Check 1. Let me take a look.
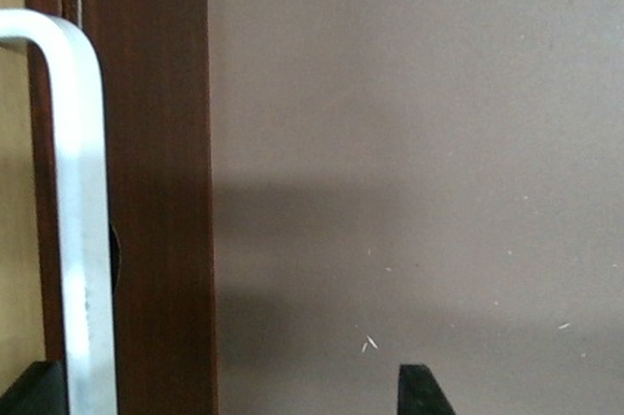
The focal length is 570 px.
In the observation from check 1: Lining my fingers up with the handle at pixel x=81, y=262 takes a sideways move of 1.5 inches to the left.
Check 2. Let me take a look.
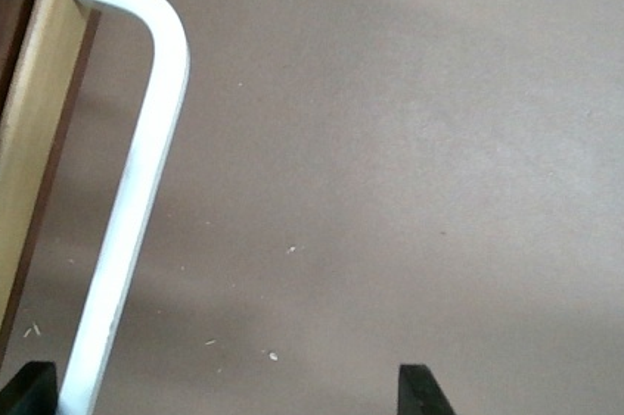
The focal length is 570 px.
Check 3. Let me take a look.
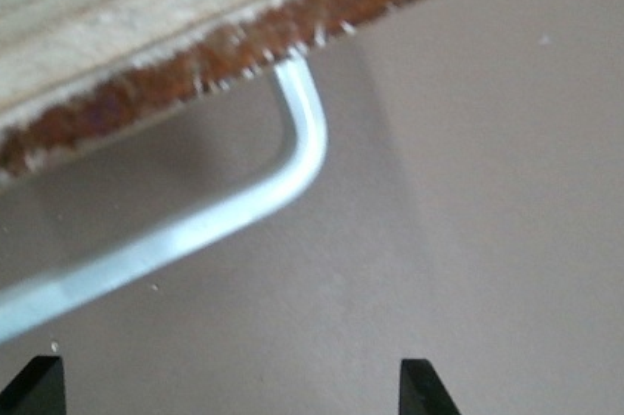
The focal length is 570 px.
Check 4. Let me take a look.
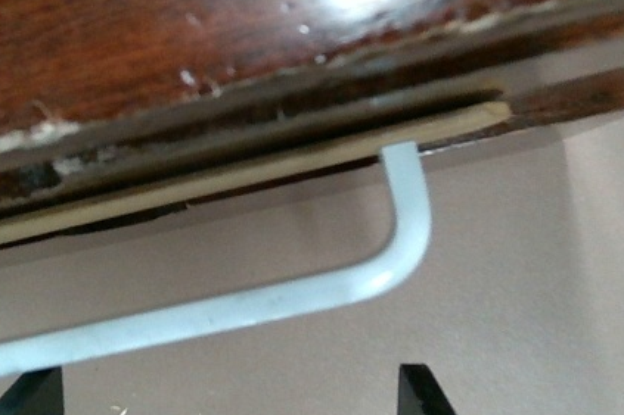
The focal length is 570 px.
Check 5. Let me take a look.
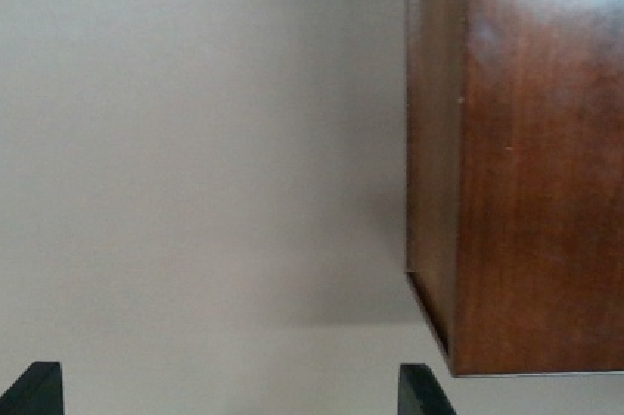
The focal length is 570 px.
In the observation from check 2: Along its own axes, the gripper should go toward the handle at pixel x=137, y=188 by 0.8 inches to the left and 2.4 inches up.
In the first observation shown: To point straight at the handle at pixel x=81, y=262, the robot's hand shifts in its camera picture up.
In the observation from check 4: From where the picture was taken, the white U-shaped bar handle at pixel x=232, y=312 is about 4.8 inches away.
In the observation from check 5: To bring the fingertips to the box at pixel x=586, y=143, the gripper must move 9.7 inches to the right, 2.6 inches up and 10.4 inches forward.
